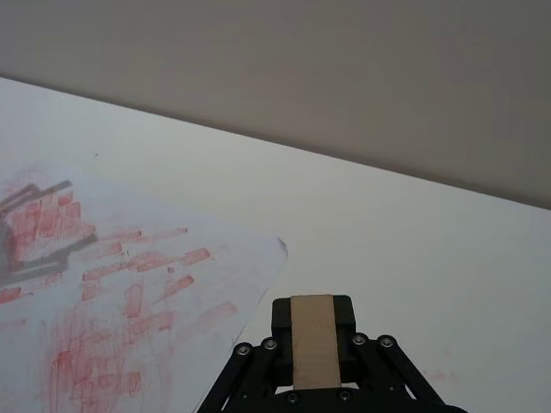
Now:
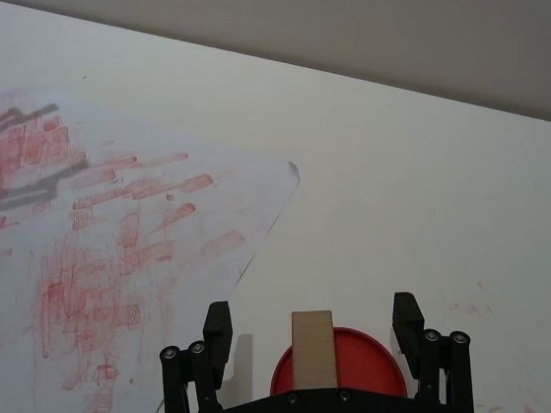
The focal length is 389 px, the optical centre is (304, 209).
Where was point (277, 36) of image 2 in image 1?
[269, 121]
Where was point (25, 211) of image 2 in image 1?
[38, 282]
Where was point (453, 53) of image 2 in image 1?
[422, 140]
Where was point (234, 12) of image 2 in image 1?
[231, 99]
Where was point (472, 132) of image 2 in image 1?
[440, 209]
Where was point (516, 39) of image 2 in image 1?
[475, 131]
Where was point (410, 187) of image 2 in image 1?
[385, 261]
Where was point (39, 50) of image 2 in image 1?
[56, 130]
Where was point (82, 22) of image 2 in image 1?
[95, 103]
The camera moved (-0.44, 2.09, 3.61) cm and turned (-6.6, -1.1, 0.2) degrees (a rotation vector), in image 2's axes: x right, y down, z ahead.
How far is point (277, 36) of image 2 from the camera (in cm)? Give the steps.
Same point in image 1: (269, 121)
Lens distortion: small
Without the rotation = (269, 121) rotated by (6.6, 1.1, -0.2) degrees = (275, 73)
Disparity in y = 73 - 36 = 37 px
Pixels from centre = 73 - 209 = -136 px
Depth = (focal length * move down - pixels from centre * move ahead) / disparity = (389 * 2.09 - (-136) * 3.61) / 37 = (813.01 - (-490.96)) / 37 = 1303.97 / 37 = 35.2 cm
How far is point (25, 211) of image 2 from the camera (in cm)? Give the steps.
Same point in image 1: (38, 282)
Lens distortion: small
Without the rotation = (38, 282) rotated by (6.6, 1.1, -0.2) degrees = (53, 237)
Disparity in x = 53 - 25 = 28 px
Pixels from centre = 53 - 304 = -251 px
Depth = (focal length * move right - pixels from centre * move ahead) / disparity = (389 * (-0.44) - (-251) * 3.61) / 28 = (-171.16 - (-906.11)) / 28 = 734.95 / 28 = 26.2 cm
